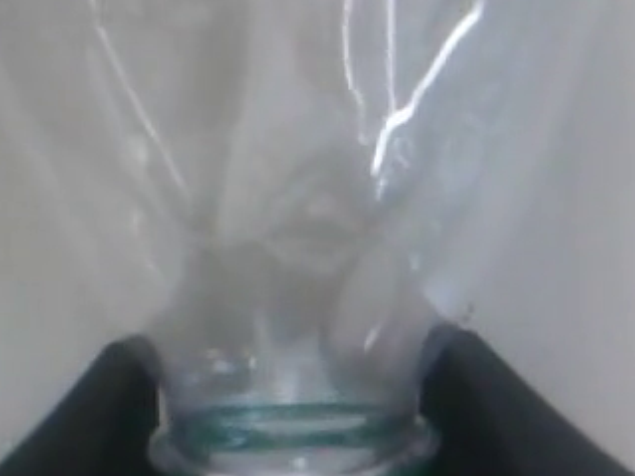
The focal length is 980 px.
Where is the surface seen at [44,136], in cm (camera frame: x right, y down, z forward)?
(-3.7, -1.4, 13.2)

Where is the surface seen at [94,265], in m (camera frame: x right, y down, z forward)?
(-0.031, 0.004, 0.133)

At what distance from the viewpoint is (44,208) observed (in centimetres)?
13.3

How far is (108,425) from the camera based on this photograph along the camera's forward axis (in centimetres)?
10.2

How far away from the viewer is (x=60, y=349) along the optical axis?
13.3cm

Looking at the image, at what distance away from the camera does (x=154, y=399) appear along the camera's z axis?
121 mm

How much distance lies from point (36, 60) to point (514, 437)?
8.0 cm

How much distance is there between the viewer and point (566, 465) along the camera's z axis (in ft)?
0.300

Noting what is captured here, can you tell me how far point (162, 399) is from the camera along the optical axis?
4.86 inches

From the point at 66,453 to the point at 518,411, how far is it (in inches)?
1.81

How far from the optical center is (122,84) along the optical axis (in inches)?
5.19

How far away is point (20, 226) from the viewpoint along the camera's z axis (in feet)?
0.436

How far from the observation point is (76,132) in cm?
13.2

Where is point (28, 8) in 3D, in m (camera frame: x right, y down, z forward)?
(-0.039, -0.031, 0.131)
